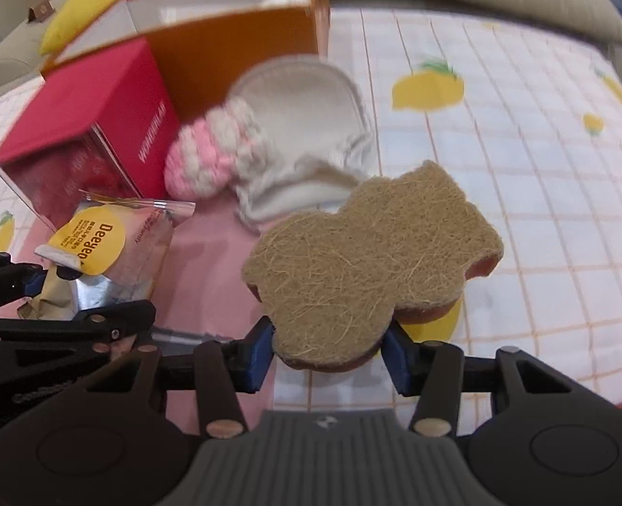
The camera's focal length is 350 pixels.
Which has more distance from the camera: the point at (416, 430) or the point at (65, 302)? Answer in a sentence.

The point at (65, 302) lies farther out.

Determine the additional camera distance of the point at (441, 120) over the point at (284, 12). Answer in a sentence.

It's 6.5 centimeters farther away.

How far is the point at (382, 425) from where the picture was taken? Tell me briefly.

About 5.7 centimeters from the camera.

